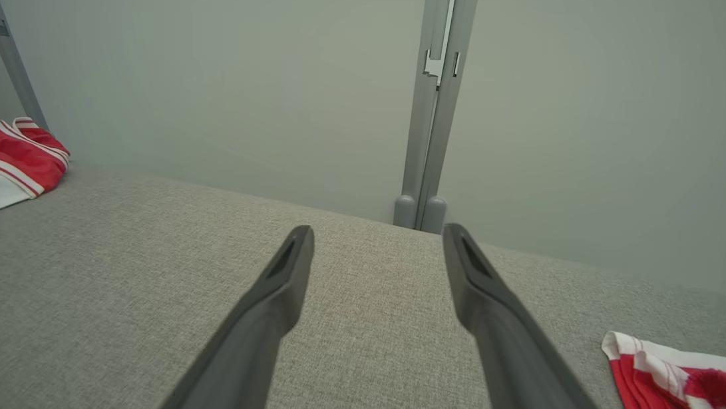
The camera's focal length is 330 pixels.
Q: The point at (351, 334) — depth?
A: Roughly 19.7 cm.
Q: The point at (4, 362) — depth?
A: Roughly 16.6 cm.
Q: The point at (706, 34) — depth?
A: Roughly 35.0 cm.
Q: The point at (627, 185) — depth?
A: Roughly 46.6 cm.
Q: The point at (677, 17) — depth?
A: Roughly 35.5 cm.
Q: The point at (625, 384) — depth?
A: Roughly 17.9 cm.
